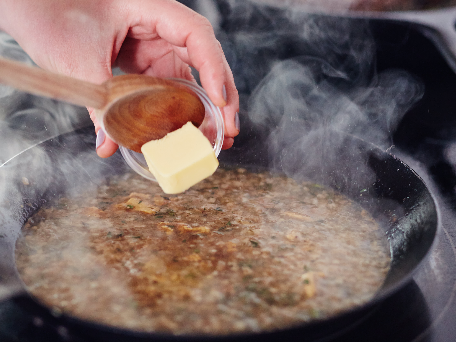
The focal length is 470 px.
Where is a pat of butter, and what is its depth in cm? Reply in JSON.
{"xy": [180, 159], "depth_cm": 31.0}
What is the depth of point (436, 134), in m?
0.423
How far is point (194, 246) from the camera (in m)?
0.321
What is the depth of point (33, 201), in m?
0.369
